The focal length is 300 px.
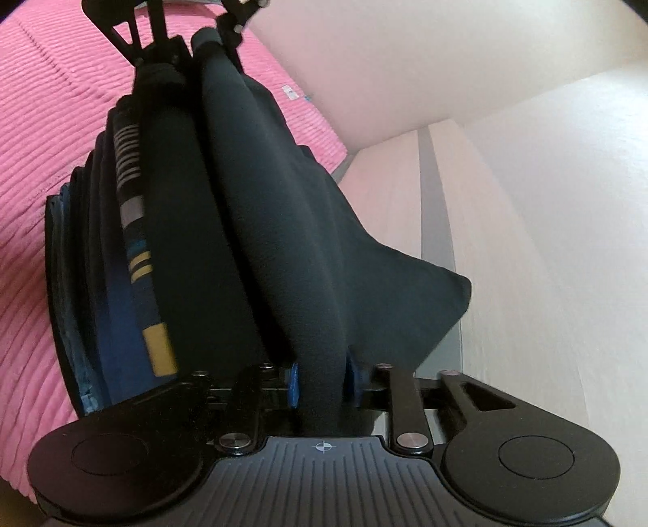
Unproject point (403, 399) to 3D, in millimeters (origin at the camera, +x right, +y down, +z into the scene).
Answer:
(23, 31, 77)

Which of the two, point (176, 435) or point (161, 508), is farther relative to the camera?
point (176, 435)

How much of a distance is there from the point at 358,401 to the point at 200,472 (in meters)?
0.061

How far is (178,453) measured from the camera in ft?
0.166

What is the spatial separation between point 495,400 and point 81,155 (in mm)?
578

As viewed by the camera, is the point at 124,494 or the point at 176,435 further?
the point at 176,435

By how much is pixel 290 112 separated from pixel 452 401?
1093mm

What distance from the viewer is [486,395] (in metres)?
0.077

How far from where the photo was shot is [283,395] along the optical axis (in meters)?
0.092

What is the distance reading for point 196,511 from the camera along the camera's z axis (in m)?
0.037

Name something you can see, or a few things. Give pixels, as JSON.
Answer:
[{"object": "pink ribbed cover", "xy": [36, 154]}, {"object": "pale wall", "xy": [526, 182]}]

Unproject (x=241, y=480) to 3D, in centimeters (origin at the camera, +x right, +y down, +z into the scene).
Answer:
(-1.4, 3.6, 4.7)

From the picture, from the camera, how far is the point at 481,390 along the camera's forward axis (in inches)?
3.12

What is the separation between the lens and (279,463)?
53 millimetres

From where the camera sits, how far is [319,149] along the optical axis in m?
1.017

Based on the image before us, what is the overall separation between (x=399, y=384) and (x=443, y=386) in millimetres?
15

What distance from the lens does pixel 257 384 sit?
0.087m
